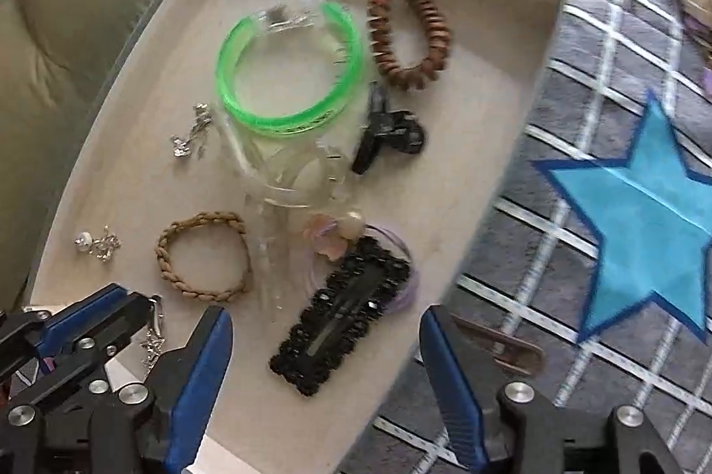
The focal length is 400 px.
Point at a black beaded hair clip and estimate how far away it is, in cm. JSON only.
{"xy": [341, 317], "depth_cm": 17.6}
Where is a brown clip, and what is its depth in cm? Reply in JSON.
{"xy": [505, 346], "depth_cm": 16.5}
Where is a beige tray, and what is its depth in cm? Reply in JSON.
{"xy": [466, 93], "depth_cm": 18.0}
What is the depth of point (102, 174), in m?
0.228
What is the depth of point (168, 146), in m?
0.220
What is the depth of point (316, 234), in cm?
18.5
